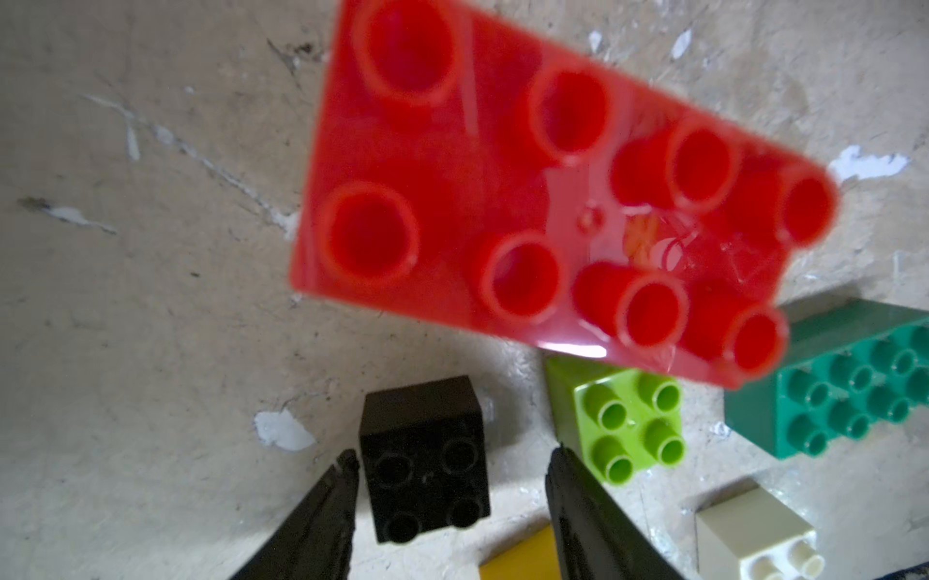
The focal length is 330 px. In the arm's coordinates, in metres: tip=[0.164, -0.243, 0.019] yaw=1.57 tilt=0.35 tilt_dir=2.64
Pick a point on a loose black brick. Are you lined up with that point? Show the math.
Loose black brick: at (424, 461)
Going straight down, the gripper lands at: (461, 468)
Error right in the image ~ -0.011 m
Error up in the image ~ 0.010 m
Image right, in the arm's axes = (cos(yaw), sin(yaw)) = (cos(1.57), sin(1.57)) = (0.001, 1.000)
Image up, in the arm's axes = (-sin(yaw), cos(yaw)) = (-1.000, 0.001)
Move = error right * image right + error up * image up = -0.011 * (0.001, 1.000) + 0.010 * (-1.000, 0.001) = (-0.010, -0.011) m
New position = tip + move = (0.164, -0.243) + (-0.010, -0.011) = (0.154, -0.254) m
Length of the move = sqrt((-0.010)**2 + (-0.011)**2) = 0.015 m
Lined up (within 0.02 m)? 0.015 < 0.02, so yes
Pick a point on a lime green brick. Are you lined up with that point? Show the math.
Lime green brick: at (622, 421)
Going straight down, the gripper lands at: (461, 468)
Error right in the image ~ 0.043 m
Error up in the image ~ 0.016 m
Image right, in the arm's axes = (cos(yaw), sin(yaw)) = (cos(1.57), sin(1.57)) = (0.001, 1.000)
Image up, in the arm's axes = (-sin(yaw), cos(yaw)) = (-1.000, 0.001)
Move = error right * image right + error up * image up = 0.043 * (0.001, 1.000) + 0.016 * (-1.000, 0.001) = (-0.016, 0.043) m
New position = tip + move = (0.164, -0.243) + (-0.016, 0.043) = (0.148, -0.200) m
Length of the move = sqrt((-0.016)**2 + 0.043**2) = 0.046 m
Lined up (within 0.02 m)? 0.046 >= 0.02, so no
